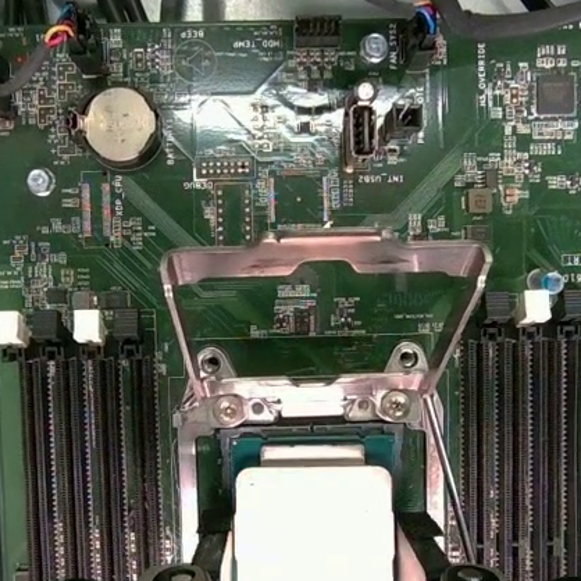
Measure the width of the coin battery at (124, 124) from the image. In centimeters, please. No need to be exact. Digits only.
2

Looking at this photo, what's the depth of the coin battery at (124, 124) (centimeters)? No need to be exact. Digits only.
15

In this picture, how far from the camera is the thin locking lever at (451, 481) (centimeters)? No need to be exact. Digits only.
16

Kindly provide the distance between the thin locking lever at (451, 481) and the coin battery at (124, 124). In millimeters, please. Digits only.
135

